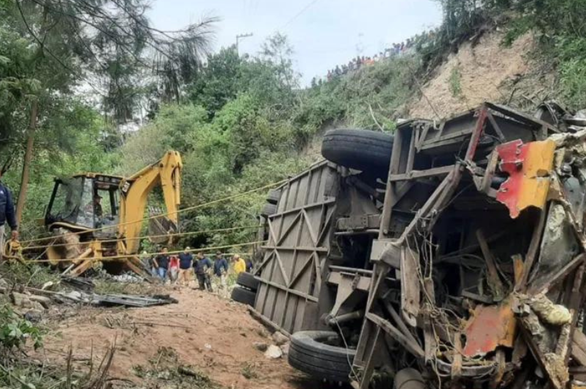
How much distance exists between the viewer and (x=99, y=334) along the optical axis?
6.15m

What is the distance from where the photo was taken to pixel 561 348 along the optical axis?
12.4 feet

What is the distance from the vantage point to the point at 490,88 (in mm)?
16417

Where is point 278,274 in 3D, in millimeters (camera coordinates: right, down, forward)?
(-226, 1237, 8603)

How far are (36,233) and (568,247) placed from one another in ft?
42.4

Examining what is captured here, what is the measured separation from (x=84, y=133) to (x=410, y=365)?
513 inches

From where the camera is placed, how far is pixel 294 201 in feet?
28.1

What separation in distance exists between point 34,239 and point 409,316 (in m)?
9.99

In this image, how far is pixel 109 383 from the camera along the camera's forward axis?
3578 mm

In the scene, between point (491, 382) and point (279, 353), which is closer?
point (491, 382)

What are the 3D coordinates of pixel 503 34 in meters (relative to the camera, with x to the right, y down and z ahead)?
(6.33, -4.80, 16.52)

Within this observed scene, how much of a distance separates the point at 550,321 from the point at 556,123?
1.77m

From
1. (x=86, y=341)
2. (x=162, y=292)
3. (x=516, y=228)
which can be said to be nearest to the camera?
(x=516, y=228)

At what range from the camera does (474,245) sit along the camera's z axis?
5.01 meters

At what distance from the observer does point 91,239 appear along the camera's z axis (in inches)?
514

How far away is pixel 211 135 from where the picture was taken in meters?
27.2

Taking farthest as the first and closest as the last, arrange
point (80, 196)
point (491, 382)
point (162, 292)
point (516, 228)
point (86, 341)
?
point (80, 196)
point (162, 292)
point (86, 341)
point (516, 228)
point (491, 382)

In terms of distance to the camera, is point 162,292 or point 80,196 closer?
point 162,292

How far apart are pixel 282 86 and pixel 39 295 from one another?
20181mm

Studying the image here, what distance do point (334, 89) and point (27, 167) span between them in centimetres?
1499

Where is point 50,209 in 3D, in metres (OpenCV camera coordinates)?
(-6.09, 0.38, 14.03)

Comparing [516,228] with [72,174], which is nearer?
[516,228]

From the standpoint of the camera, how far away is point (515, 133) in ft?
15.0
